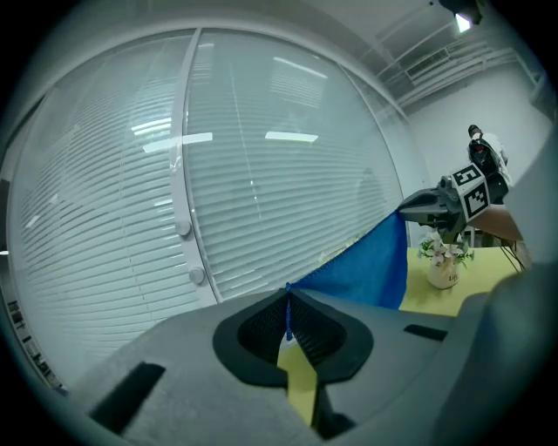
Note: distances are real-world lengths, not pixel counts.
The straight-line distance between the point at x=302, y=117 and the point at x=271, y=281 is 535mm.
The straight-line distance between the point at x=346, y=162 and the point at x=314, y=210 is 268mm.
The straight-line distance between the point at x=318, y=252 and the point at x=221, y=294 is 273mm.
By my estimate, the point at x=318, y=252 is 365mm from the camera.
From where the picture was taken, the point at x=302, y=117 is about 390mm away.
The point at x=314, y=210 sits 371mm from the camera.
